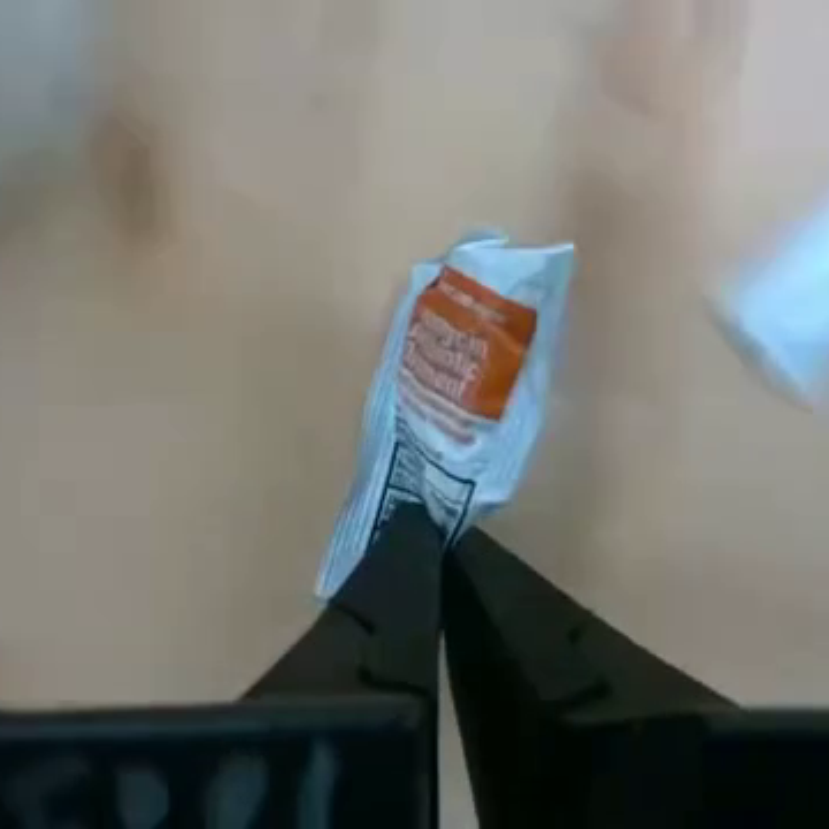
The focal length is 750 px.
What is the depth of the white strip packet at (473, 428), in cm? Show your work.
Actual size ≈ 2.4 cm
Endpoints: (366, 399), (533, 445)
Apparent size = √((533 − 366)² + (445 − 399)²) = 173 px
Depth = focal length × actual size ÷ apparent size = 750 × 2.4 ÷ 173 = 10.4 cm
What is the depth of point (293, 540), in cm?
10.5
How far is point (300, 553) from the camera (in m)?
0.105
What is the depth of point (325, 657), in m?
0.066
